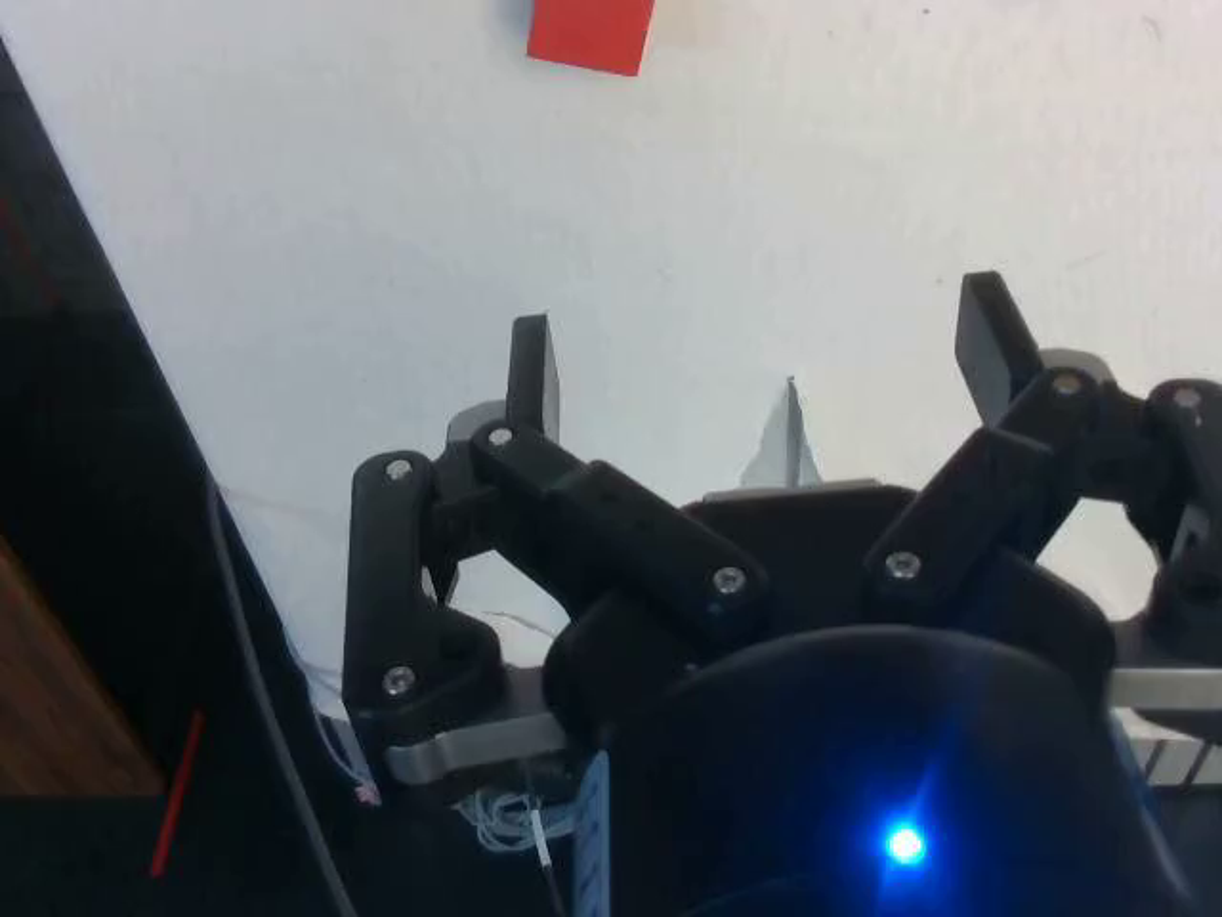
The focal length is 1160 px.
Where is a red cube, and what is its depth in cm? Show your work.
Pixel: (594, 31)
Edge pixels: (527, 38), (646, 38)
Span in pixels = 646 - 527 = 119 px
Physical span: about 5.0 cm
Depth = focal length * physical span / span in pixels = 1160 * 5.0 / 119 = 48.7 cm
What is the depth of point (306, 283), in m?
0.65
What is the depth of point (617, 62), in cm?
50.3
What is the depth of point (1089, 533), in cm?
79.7
